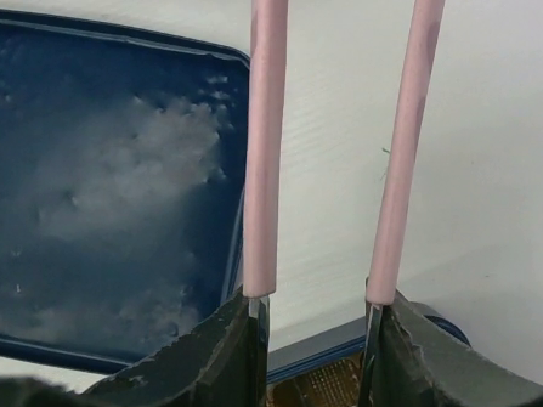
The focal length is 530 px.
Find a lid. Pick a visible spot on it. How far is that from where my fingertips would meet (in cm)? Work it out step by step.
Where the fingertips would meet: pixel (316, 284), depth: about 15.0 cm
Lid: pixel (64, 263), depth: about 29.4 cm
Ahead = object depth - fingertip depth = 29.4 - 15.0 = 14.4 cm
Right of the fingertips: about -14.3 cm
Down from the fingertips: about 0.4 cm
Total distance = sqrt(ahead^2 + right^2 + down^2) = sqrt(14.4^2 + (-14.3)^2 + 0.4^2) = 20.3 cm
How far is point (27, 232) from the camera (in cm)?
29.5
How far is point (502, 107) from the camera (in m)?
0.294
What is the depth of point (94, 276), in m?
0.293
